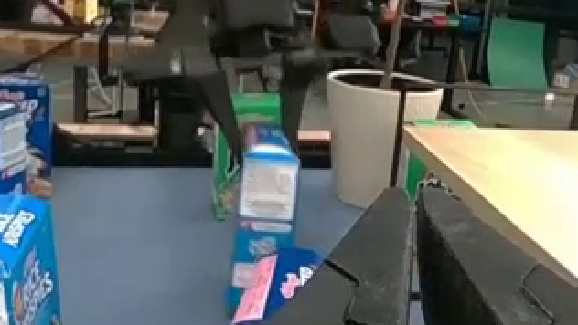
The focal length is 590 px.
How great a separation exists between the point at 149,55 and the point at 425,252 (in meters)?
0.363

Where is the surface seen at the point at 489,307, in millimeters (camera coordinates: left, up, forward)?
(-21, -16, 63)

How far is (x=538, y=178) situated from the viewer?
0.342 meters

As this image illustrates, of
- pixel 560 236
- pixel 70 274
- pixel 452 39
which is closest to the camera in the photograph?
pixel 560 236

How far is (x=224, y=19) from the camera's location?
1.338 feet

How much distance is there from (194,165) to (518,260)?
2.350ft

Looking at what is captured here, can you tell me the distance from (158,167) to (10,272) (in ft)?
1.611

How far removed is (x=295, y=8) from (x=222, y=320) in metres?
0.231

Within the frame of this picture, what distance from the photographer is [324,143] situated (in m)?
0.849

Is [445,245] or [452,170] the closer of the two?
[445,245]

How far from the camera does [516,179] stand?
1.105 feet

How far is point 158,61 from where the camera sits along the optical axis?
419 mm

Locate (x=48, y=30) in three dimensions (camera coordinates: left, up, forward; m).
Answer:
(0.699, 0.393, 1.850)

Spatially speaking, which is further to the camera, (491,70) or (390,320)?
(491,70)

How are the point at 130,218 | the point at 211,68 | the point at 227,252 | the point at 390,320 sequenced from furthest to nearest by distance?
the point at 130,218, the point at 227,252, the point at 211,68, the point at 390,320

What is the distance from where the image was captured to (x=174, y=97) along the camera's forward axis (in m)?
0.764

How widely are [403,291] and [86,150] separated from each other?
73.1cm

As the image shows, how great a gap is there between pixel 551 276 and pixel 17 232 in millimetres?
275

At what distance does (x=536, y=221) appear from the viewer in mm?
281

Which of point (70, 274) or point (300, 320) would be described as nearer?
point (300, 320)

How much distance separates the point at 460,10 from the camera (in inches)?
180.47

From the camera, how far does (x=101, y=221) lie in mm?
605

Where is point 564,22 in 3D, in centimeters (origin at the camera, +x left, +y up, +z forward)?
(-230.3, 116.8, 471.0)
